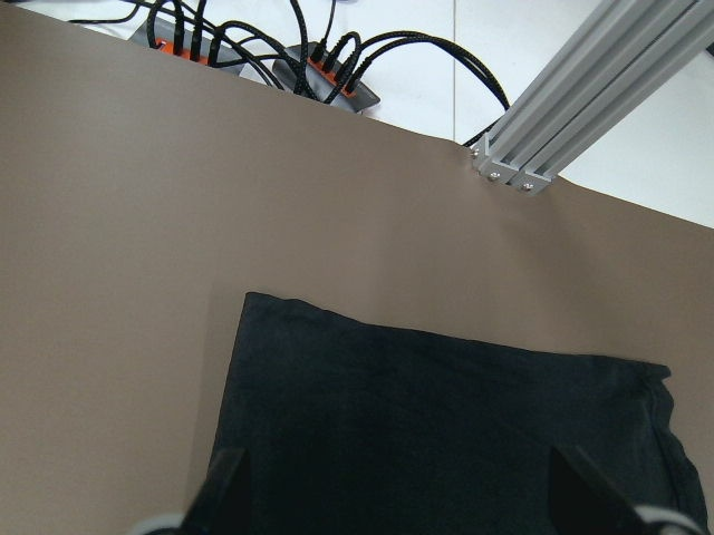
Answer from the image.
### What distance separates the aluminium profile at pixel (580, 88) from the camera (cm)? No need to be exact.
About 33 centimetres.

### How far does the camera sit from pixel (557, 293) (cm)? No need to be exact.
Maybe 40 centimetres.

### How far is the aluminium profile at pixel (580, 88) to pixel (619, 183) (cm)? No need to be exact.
It's about 29 centimetres.

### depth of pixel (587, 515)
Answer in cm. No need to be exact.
That's 11 centimetres.

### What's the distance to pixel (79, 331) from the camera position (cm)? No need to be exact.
It's 27 centimetres away.

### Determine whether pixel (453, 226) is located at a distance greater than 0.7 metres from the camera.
no

